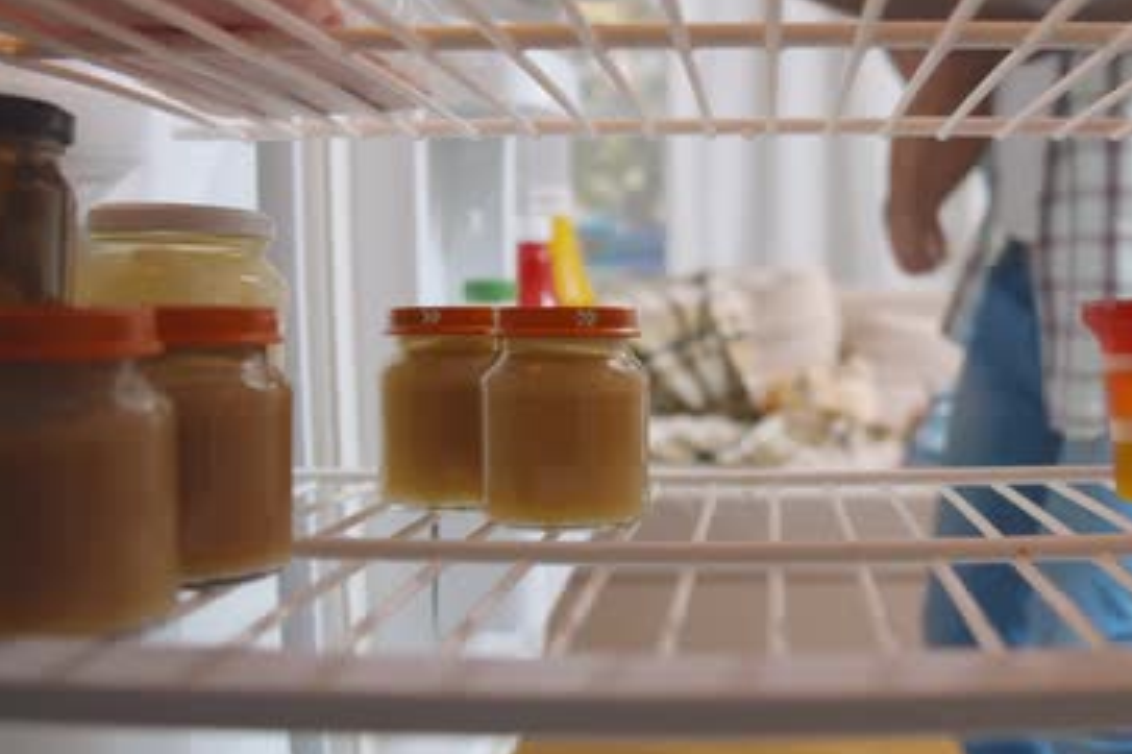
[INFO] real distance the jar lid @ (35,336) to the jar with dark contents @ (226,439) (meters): 0.072
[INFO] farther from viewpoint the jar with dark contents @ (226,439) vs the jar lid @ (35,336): jar with dark contents
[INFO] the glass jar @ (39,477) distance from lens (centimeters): 31.7
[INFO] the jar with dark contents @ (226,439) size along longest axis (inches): 2.9
